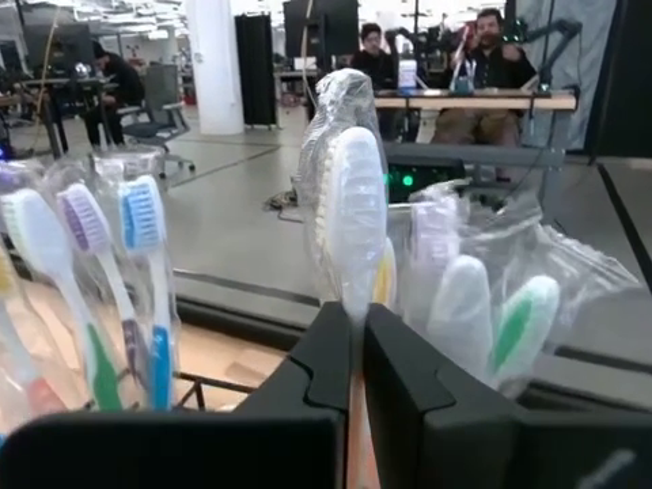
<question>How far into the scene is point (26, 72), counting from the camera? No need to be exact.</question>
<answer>approximately 4.2 m</answer>
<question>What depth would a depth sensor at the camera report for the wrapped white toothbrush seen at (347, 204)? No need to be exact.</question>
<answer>approximately 0.1 m</answer>
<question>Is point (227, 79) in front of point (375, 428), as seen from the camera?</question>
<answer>no</answer>
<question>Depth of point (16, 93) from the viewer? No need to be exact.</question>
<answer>approximately 4.3 m</answer>
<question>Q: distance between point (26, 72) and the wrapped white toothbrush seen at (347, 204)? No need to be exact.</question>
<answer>approximately 5.3 m</answer>
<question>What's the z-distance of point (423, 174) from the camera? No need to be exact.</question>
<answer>approximately 2.8 m</answer>
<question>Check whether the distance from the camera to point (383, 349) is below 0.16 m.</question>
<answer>yes</answer>
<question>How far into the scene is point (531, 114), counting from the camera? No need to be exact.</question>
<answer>approximately 2.6 m</answer>
